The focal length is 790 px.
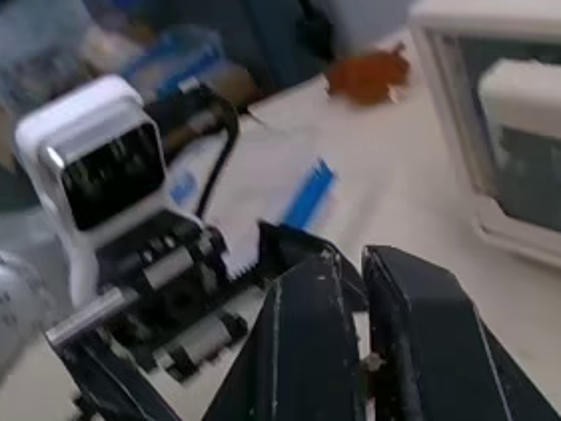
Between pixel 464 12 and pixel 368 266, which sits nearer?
pixel 368 266

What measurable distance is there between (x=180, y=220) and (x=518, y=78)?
0.184 metres

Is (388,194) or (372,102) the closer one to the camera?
(388,194)

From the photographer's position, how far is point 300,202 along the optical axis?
0.631 m

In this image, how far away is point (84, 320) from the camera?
0.336 m

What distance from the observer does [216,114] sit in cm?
42.9

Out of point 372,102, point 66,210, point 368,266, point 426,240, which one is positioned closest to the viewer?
point 368,266

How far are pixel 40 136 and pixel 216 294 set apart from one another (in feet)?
0.328

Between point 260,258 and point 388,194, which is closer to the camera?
point 260,258

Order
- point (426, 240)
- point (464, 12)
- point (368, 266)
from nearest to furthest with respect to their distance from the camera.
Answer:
1. point (368, 266)
2. point (464, 12)
3. point (426, 240)

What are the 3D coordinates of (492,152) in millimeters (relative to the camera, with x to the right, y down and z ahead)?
(135, -37, 504)

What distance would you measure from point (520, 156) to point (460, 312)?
17.03 inches

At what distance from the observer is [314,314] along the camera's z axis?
0.079 metres

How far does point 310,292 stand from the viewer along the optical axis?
83 mm

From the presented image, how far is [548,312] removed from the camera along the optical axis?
48.7 cm

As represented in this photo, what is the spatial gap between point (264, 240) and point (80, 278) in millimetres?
83

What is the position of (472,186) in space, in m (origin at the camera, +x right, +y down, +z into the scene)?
(0.127, -0.016, 0.523)

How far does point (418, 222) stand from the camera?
0.624 metres

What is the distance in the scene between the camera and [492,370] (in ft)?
0.238

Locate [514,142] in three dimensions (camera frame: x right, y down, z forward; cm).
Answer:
(14.5, -4.2, 48.8)

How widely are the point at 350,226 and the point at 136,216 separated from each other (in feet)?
1.076

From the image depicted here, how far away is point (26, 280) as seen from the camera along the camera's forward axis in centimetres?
38.5

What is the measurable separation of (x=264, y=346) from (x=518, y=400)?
0.024 metres
